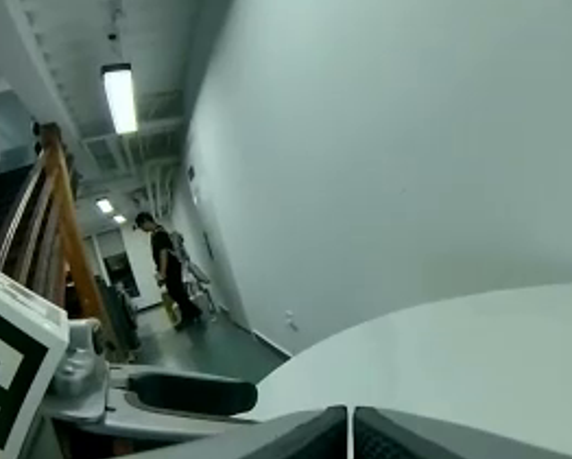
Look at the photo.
the spot at (459, 95) depth value: 597 millimetres
sensor-to-spot at (215, 160) distance: 2853 millimetres
the spot at (387, 134) distance from viewpoint: 838 millimetres
depth to the spot at (51, 219): 2460 millimetres
camera range to the spot at (374, 16): 765 millimetres
farther of the spot at (118, 123) and the spot at (533, 173): the spot at (118, 123)
